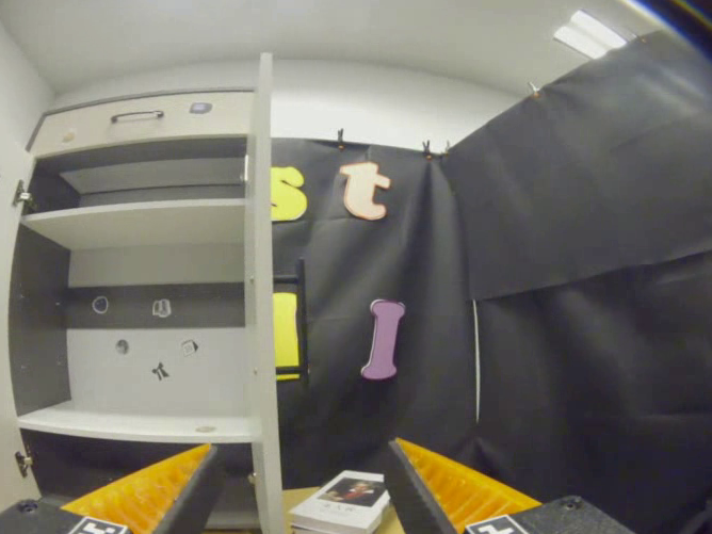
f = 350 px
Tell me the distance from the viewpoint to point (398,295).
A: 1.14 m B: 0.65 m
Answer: A
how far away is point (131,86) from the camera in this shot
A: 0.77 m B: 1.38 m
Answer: B
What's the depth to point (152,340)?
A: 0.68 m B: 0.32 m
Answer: A
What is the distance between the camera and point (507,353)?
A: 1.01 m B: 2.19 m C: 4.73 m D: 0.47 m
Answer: A
